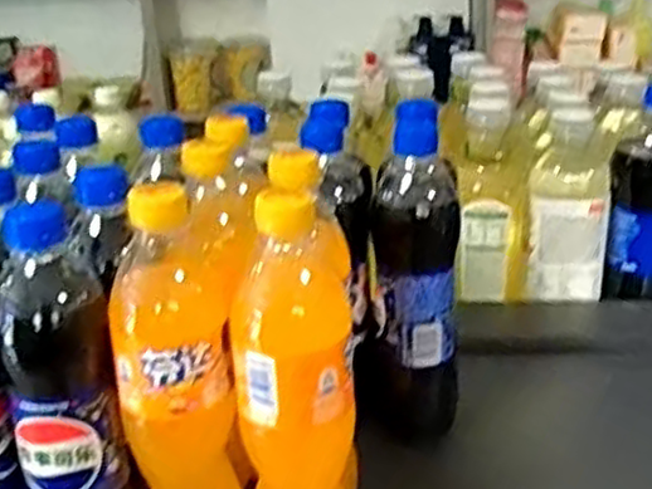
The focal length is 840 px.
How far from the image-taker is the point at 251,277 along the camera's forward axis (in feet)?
1.379

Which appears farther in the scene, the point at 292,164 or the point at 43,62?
the point at 43,62

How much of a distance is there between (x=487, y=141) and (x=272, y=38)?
1.351 m

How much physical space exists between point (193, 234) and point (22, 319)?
0.114 metres

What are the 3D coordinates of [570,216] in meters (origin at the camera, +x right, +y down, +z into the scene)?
(0.223, -0.025, 0.767)

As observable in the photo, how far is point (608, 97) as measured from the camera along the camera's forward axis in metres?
0.907

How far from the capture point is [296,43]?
203.3 centimetres

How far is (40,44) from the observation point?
2143mm

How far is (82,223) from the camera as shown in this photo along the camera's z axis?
49.4 centimetres

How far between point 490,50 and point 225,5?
622mm

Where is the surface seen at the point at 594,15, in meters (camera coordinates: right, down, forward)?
(0.585, -0.499, 1.829)

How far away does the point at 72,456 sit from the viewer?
45.5 cm

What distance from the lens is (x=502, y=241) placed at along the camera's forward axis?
2.575 ft

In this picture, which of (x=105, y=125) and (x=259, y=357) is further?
(x=105, y=125)

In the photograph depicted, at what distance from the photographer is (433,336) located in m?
0.592

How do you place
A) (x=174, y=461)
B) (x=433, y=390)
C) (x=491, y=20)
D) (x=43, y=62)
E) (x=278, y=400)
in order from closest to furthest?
(x=278, y=400)
(x=174, y=461)
(x=433, y=390)
(x=491, y=20)
(x=43, y=62)

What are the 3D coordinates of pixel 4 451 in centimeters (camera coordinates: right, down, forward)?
(-18.2, 11.7, 47.9)

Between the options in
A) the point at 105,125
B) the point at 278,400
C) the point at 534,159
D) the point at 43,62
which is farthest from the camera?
the point at 43,62

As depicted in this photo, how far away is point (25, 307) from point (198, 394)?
0.327 ft

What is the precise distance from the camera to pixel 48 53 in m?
2.161

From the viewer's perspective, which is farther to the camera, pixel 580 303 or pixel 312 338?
pixel 580 303

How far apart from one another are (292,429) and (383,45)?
167.0 cm
